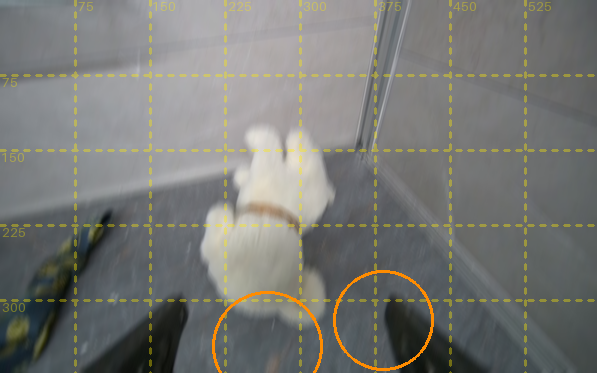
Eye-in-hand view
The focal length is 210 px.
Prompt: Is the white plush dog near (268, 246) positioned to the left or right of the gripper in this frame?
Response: Left, as far as I can tell.

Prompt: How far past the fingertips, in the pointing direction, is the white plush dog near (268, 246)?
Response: About 4.2 in, forward only.

